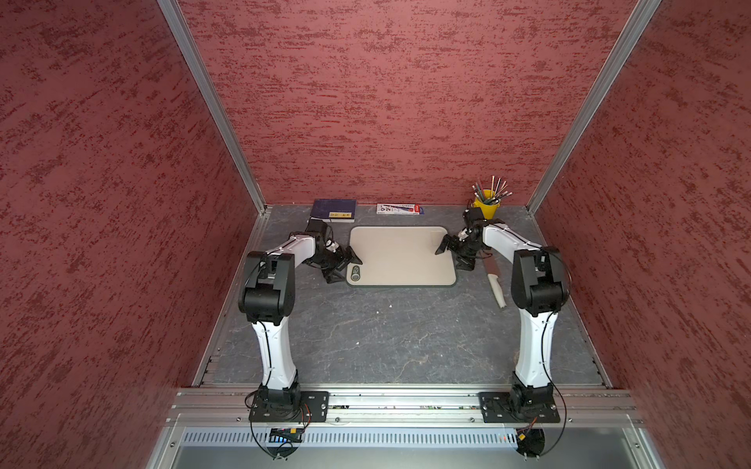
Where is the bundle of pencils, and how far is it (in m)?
(498, 190), 1.106 m
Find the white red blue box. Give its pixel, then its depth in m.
(389, 208), 1.203 m
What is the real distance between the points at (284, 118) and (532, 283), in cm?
89.5
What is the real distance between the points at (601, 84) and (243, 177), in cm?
125.7
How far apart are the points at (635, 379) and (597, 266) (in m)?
0.316
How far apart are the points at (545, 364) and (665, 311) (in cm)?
33.4
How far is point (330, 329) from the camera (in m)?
0.892
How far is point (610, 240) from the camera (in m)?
0.849
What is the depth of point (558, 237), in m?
1.093
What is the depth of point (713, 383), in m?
0.582
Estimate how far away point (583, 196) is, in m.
0.958
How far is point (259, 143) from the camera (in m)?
1.035
